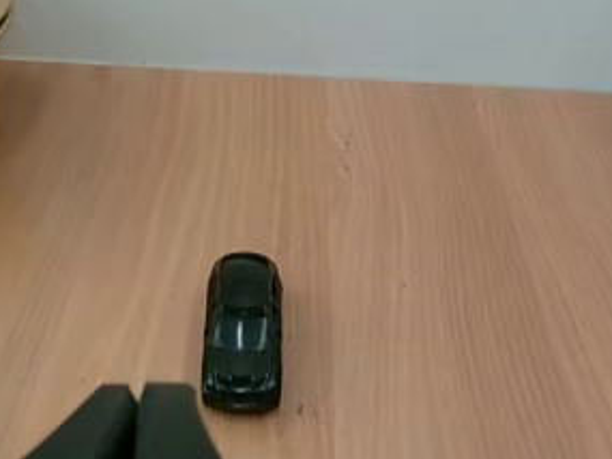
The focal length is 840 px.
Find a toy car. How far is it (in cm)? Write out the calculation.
Position in the image: (243, 329)
Edge pixels: (205, 333), (282, 333)
Apparent span = 282 - 205 = 77 px
Real span: about 2.6 cm
Distance = focal length * real span / apparent span = 840 * 2.6 / 77 = 28.4 cm
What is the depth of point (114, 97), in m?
0.457
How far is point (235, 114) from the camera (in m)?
0.444
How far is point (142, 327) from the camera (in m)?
0.311
